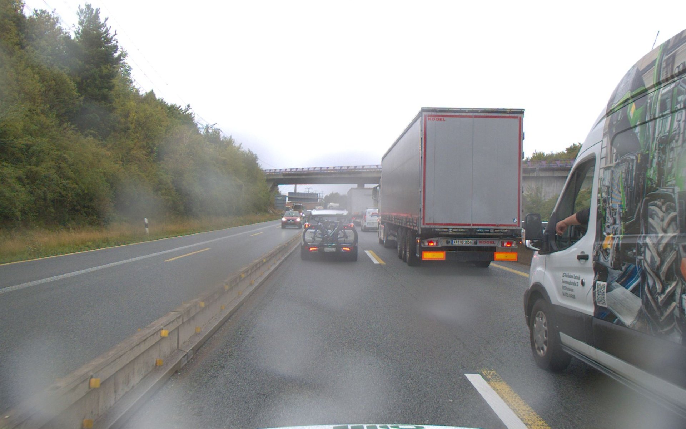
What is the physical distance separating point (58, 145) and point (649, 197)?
27878 mm

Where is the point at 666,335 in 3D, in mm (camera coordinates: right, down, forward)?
(2005, 747, 3637)

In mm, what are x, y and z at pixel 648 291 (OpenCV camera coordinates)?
(2001, 511, 3852)

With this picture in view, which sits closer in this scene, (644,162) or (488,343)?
(644,162)

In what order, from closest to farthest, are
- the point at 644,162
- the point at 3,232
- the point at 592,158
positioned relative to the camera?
the point at 644,162
the point at 592,158
the point at 3,232

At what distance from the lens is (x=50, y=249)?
19201 millimetres

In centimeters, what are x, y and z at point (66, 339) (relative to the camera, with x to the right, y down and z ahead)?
(-330, 144, 677)

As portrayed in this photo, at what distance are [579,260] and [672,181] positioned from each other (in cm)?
155

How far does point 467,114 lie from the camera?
46.0 feet

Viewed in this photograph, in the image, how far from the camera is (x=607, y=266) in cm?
448

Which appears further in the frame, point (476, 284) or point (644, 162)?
point (476, 284)

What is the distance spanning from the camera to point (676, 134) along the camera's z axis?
12.0ft

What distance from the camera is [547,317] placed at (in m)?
5.78

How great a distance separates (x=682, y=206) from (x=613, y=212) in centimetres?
92

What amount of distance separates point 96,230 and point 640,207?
27222 mm

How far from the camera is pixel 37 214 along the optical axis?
1017 inches

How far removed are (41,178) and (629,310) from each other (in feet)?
78.7

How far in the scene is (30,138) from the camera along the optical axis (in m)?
22.6

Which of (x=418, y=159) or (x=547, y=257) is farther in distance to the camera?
(x=418, y=159)

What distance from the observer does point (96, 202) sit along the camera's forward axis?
1152 inches

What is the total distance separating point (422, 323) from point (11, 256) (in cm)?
1381

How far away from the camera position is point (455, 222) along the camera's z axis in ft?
45.9

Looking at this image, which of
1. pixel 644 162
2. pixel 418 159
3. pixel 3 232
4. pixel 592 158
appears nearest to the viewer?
pixel 644 162
